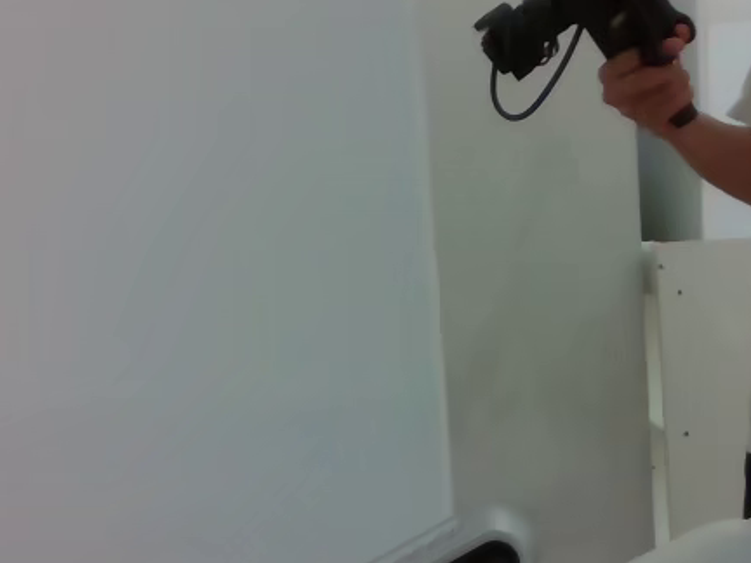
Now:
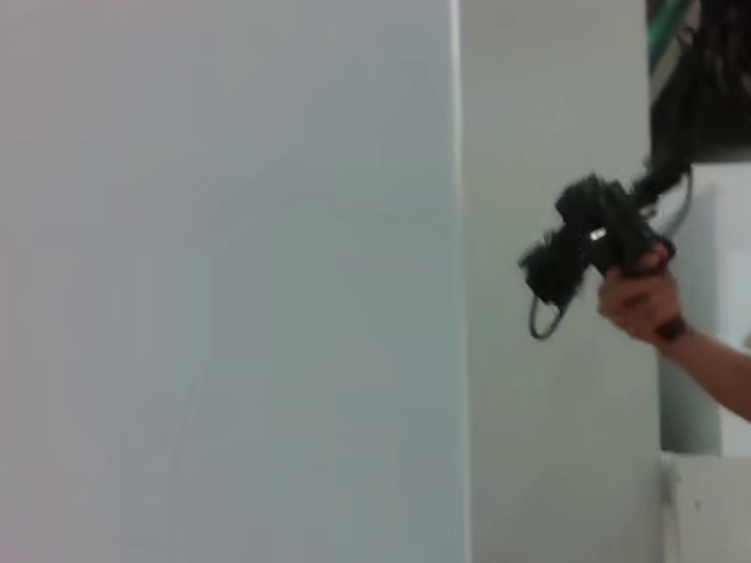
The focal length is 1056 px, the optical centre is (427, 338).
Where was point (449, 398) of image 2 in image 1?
[412, 188]
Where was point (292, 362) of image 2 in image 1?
[236, 155]
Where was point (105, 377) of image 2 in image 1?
[29, 181]
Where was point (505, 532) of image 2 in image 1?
[485, 329]
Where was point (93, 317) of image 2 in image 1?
[8, 113]
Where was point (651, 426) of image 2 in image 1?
[631, 213]
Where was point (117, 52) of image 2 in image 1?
out of view
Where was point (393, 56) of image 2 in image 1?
out of view
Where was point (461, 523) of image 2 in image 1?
[431, 321]
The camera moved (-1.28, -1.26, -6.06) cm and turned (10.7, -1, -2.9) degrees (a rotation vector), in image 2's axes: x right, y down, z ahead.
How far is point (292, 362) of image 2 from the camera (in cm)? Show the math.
In image 1: (236, 155)
Lens distortion: small
With the camera's turn undone = (236, 155) rotated by (-10.7, 1, 2.9) degrees = (262, 345)
Disparity in x = 262 - 292 = -30 px
Pixels from centre = 262 - 427 = -165 px
Depth = (focal length · move right - pixels from centre · move ahead) / disparity = (1056 · (-1.28) - (-165) · (-6.06)) / (-30) = (-1351.68 - 999.9) / (-30) = -2351.58 / (-30) = 78.4 cm
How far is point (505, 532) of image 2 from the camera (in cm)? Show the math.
In image 1: (485, 329)
Lens distortion: small
With the camera's turn undone = (485, 329) rotated by (-10.7, 1, 2.9) degrees = (500, 532)
Disparity in x = 500 - 505 = -5 px, too small to triangulate
Depth ≈ 187.5 cm
